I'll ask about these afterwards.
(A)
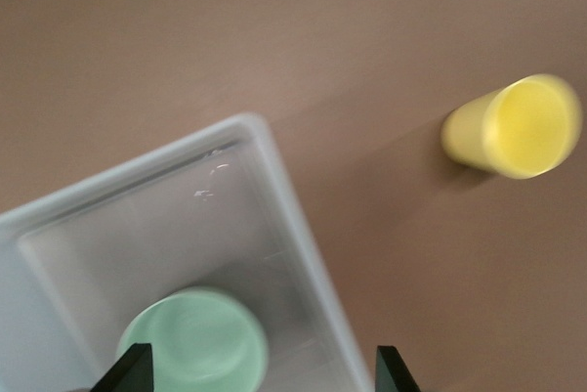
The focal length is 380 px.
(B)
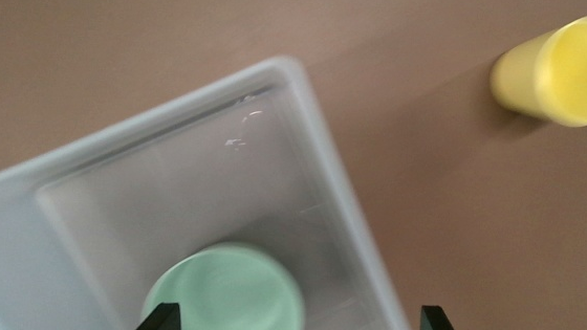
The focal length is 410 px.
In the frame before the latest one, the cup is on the right.
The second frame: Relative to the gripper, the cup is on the right.
